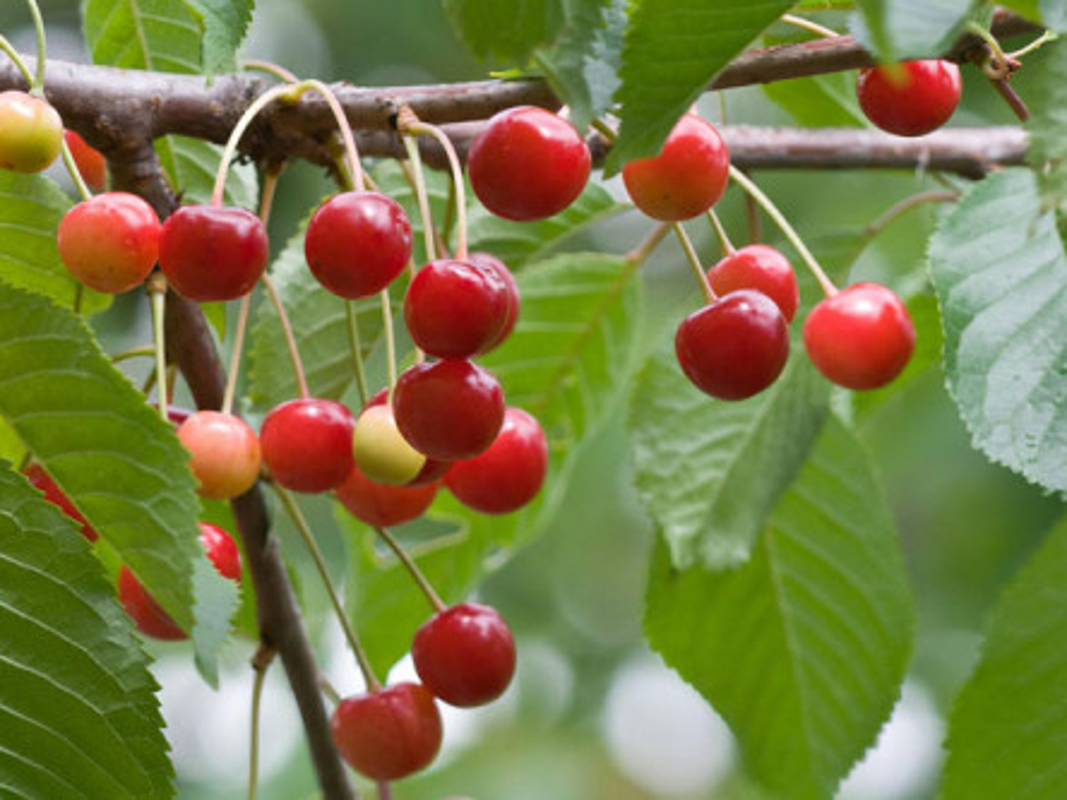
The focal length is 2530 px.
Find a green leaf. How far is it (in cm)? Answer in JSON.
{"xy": [719, 457], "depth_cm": 50.8}
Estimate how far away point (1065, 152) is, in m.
0.32
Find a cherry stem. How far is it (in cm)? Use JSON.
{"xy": [328, 584], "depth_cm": 46.1}
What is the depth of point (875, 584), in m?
0.52
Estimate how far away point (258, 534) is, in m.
0.46
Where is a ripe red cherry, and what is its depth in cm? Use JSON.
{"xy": [527, 164], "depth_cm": 37.8}
